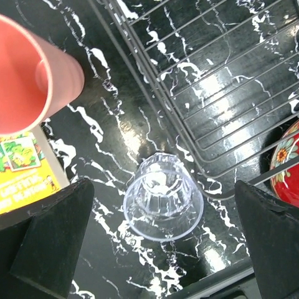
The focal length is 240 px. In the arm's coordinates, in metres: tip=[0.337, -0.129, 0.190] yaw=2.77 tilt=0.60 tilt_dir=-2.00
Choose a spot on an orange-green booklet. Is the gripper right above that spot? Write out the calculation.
Orange-green booklet: pixel (8, 181)
Spot straight below the gripper: (161, 130)
Error right in the picture ≈ -0.197 m
Error up in the picture ≈ -0.063 m
Picture right, in the arm's axes = (cos(yaw), sin(yaw)) = (cos(2.77), sin(2.77)) = (-0.932, 0.363)
Picture up, in the arm's axes = (-sin(yaw), cos(yaw)) = (-0.363, -0.932)
Move = error right × picture right + error up × picture up = -0.197 × (-0.932, 0.363) + (-0.063) × (-0.363, -0.932) = (0.206, -0.013) m
Target = tip + move = (0.337, -0.129) + (0.206, -0.013) = (0.543, -0.142) m
Length of the move = √(0.206² + (-0.013)²) = 0.206 m
Lined up (within 0.02 m)? 0.206 ≥ 0.02, so no
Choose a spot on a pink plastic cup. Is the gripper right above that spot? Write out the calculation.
Pink plastic cup: pixel (12, 68)
Spot straight below the gripper: (161, 130)
Error right in the picture ≈ -0.157 m
Error up in the picture ≈ 0.073 m
Picture right, in the arm's axes = (cos(yaw), sin(yaw)) = (cos(2.77), sin(2.77)) = (-0.932, 0.363)
Picture up, in the arm's axes = (-sin(yaw), cos(yaw)) = (-0.363, -0.932)
Move = error right × picture right + error up × picture up = -0.157 × (-0.932, 0.363) + 0.073 × (-0.363, -0.932) = (0.120, -0.125) m
Target = tip + move = (0.337, -0.129) + (0.120, -0.125) = (0.457, -0.254) m
Length of the move = √(0.120² + (-0.125)²) = 0.173 m
Lined up (within 0.02 m)? 0.173 ≥ 0.02, so no
